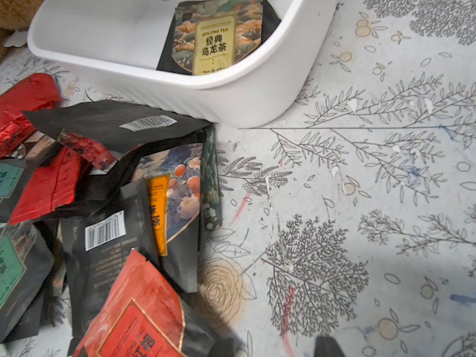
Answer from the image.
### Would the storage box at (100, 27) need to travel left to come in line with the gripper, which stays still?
No.

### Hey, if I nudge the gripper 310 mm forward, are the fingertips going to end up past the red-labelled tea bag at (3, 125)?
Yes.

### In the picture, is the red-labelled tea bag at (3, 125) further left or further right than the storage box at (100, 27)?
Left.

